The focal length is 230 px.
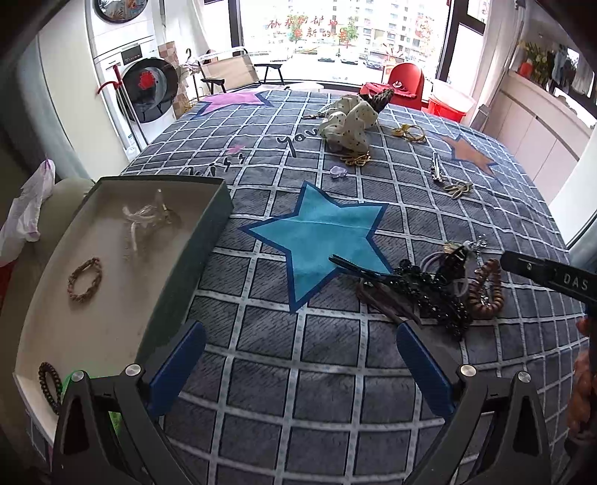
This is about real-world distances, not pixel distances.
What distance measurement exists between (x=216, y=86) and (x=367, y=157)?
133.1cm

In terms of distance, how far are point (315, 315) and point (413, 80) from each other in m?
1.768

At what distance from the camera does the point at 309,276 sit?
6.80 inches

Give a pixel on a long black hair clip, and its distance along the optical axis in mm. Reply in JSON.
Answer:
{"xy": [356, 268], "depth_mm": 173}

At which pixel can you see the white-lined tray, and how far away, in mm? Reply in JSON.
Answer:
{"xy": [220, 209], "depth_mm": 185}

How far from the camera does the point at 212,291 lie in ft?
0.539

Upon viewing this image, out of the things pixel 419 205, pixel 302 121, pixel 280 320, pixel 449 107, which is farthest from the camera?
pixel 449 107

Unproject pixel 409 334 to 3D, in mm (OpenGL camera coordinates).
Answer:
(50, -37, -93)

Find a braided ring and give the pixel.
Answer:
[85, 280]

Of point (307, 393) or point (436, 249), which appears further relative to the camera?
point (436, 249)

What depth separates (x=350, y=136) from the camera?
24.8cm

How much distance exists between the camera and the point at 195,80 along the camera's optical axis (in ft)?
4.352

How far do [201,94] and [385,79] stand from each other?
155.4 centimetres

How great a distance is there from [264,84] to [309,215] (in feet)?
5.527

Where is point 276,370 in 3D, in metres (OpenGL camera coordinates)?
(-0.016, -0.074, -0.135)

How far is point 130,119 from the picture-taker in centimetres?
76.3

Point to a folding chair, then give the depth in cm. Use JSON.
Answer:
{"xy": [231, 73], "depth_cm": 115.7}

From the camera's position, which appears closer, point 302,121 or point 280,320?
point 280,320

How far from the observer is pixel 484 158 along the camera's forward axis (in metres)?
0.301

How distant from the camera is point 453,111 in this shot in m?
1.177

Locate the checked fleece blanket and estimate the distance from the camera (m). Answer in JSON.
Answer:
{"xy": [328, 377], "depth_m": 0.132}

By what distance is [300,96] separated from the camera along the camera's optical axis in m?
0.402
